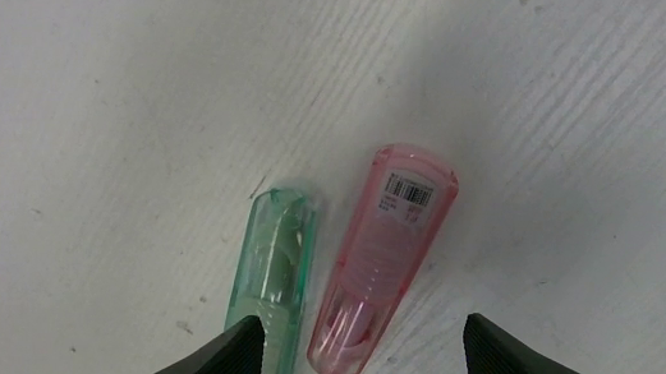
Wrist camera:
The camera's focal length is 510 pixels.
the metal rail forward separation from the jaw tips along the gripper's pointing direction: Not visible
end effector to the pink capsule axial: 16 mm
